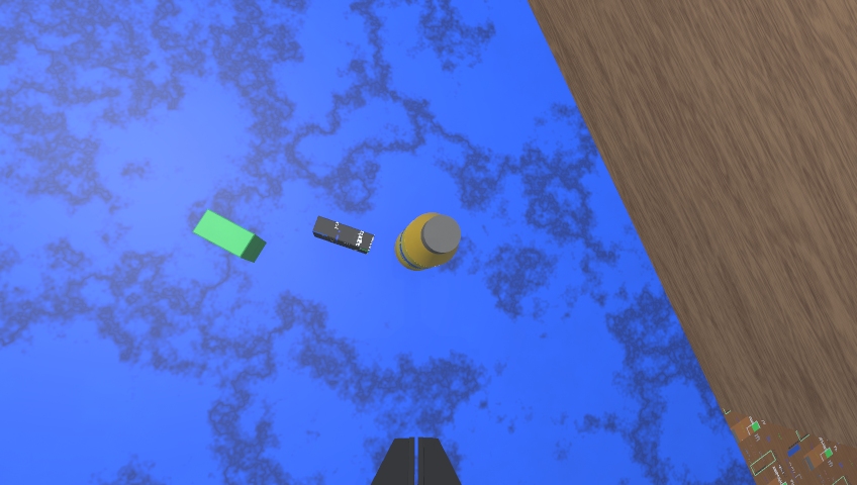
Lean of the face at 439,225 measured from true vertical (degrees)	90°
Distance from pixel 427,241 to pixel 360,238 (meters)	0.09 m
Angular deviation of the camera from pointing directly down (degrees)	14°
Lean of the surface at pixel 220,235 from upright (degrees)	90°
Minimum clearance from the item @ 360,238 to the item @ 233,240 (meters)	0.05 m
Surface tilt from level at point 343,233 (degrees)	1°
